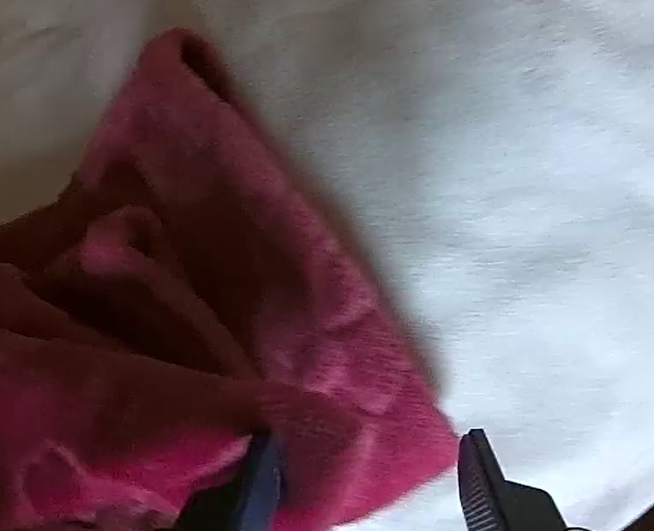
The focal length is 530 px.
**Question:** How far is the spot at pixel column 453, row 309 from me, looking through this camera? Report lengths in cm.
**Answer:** Around 17.6cm.

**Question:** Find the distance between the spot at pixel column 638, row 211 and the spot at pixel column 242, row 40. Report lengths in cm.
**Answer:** Approximately 16.6cm.

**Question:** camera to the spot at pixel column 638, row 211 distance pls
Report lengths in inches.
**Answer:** It's 6.6in away.

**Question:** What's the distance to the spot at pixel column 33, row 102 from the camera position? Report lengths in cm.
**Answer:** That's 26.9cm.

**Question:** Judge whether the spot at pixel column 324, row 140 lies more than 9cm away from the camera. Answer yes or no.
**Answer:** yes

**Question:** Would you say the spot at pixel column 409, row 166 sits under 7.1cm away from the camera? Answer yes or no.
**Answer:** no

